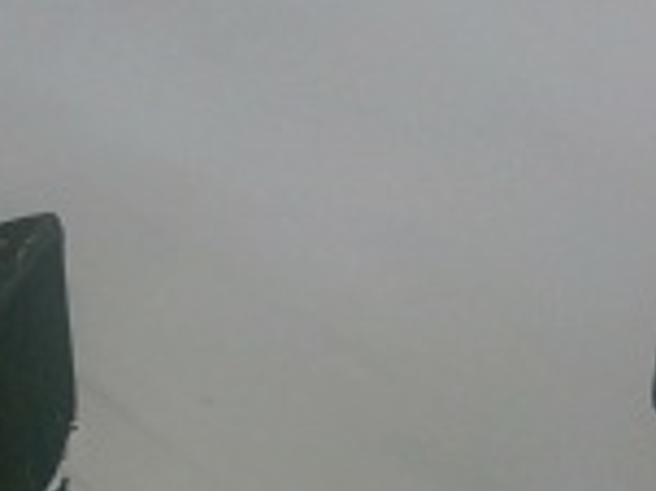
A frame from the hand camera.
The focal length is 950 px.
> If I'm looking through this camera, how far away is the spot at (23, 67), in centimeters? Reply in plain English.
The distance between the lens and the spot at (23, 67) is 38.6 cm.
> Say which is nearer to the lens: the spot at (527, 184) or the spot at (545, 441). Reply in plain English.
Of the spot at (527, 184) and the spot at (545, 441), the one in front from the camera's view is the spot at (545, 441).
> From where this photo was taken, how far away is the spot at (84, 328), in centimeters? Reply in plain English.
Seen from the camera, the spot at (84, 328) lies at a depth of 29.3 cm.
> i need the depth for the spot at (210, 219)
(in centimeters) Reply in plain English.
The estimated depth of the spot at (210, 219) from the camera is 32.2 cm.
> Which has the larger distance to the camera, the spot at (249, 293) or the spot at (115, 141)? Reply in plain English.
Of the spot at (249, 293) and the spot at (115, 141), the one with the larger depth is the spot at (115, 141).
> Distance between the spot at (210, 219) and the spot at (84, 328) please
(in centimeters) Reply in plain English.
As the crow flies, the spot at (210, 219) to the spot at (84, 328) is 5.8 cm.
